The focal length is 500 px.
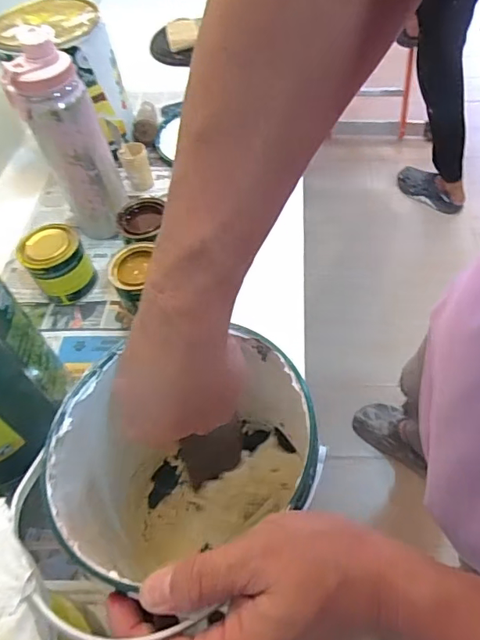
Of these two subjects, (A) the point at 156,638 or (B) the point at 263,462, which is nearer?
(A) the point at 156,638

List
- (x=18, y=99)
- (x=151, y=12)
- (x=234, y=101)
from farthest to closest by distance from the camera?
(x=151, y=12) → (x=18, y=99) → (x=234, y=101)

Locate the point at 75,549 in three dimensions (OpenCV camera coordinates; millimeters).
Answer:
(-91, 127, 302)

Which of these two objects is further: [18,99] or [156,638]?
[18,99]

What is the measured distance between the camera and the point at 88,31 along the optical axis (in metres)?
0.65

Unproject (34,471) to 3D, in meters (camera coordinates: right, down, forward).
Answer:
(-0.127, 0.093, 0.335)

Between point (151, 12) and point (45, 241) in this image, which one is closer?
point (45, 241)

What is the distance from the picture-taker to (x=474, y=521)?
1.089ft

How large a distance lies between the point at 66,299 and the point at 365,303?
1081 mm

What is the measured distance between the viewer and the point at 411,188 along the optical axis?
175.4cm

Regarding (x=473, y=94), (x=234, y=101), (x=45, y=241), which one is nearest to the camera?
(x=234, y=101)

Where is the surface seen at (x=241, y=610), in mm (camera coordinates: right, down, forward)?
(2, 143, 263)

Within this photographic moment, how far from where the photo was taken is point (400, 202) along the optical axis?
5.741 ft

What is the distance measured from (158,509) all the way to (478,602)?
0.31m

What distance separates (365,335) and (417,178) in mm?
679

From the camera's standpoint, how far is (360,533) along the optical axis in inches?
10.88

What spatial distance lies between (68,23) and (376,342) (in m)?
1.13

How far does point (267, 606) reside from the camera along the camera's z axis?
0.831 ft

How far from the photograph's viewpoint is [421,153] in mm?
1927

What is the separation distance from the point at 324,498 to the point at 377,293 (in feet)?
2.12

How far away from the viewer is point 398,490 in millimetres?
1257

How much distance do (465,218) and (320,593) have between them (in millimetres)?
1684

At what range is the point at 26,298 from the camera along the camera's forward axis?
66.9 cm
